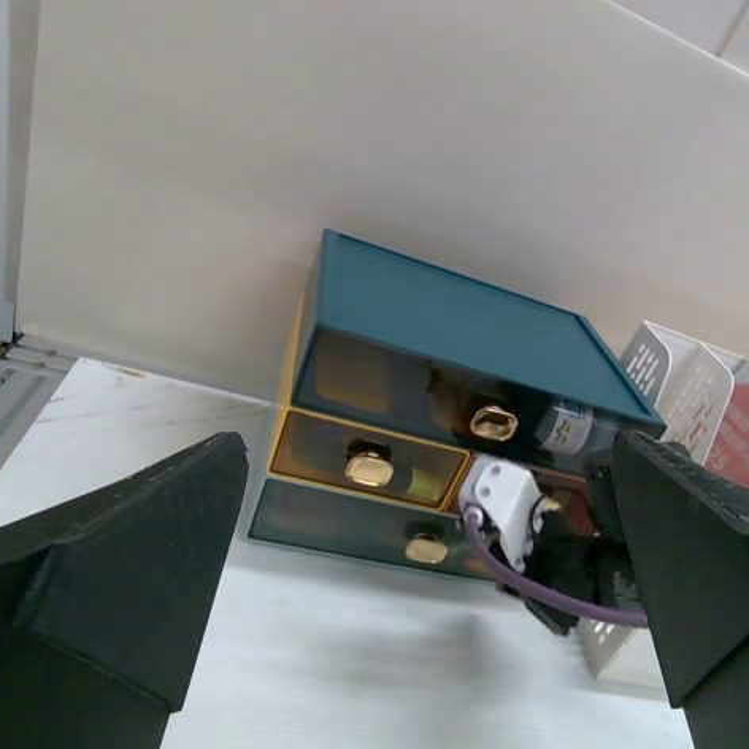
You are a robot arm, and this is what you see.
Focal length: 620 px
the gold knob at x=495, y=424 sideways distance from gripper: 46 millimeters right
fingertip approach offset of the gold knob at x=495, y=424: 216 millimeters
